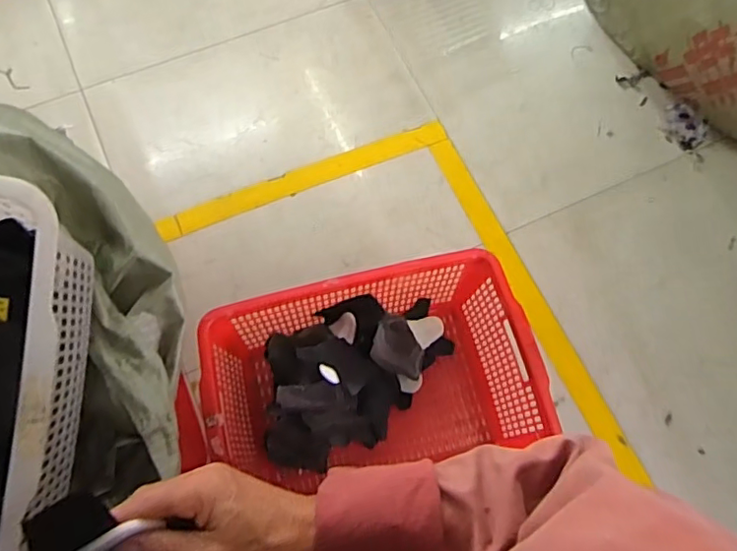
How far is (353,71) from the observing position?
58.04 inches

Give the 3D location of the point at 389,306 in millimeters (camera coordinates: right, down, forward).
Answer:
(43, 63, 1145)

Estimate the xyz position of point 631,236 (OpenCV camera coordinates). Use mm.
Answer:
(623, -92, 1344)

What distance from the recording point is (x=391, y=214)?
53.62 inches

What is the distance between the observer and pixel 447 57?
4.930 ft

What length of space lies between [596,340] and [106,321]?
985 mm

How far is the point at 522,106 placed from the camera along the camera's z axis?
1418 mm

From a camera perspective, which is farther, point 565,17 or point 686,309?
point 565,17

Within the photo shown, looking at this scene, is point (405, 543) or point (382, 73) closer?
point (405, 543)

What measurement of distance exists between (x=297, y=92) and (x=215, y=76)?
0.216 meters

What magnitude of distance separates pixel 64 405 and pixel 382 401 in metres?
0.617

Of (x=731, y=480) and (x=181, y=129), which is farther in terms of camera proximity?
(x=181, y=129)

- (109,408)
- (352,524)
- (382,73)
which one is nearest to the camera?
(352,524)

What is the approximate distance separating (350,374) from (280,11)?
1.006 meters

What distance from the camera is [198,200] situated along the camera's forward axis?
1.328 meters

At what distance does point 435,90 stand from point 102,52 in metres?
0.860

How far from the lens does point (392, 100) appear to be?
1442 millimetres

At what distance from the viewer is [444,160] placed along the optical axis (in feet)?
4.588

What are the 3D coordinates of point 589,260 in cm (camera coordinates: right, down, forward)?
(51.5, -3.6, 131.7)

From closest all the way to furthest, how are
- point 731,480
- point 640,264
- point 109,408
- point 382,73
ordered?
point 109,408 → point 731,480 → point 640,264 → point 382,73

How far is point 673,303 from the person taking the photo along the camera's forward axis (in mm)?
1287

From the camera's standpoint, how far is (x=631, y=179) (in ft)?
4.524

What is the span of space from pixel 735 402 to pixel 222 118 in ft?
4.423
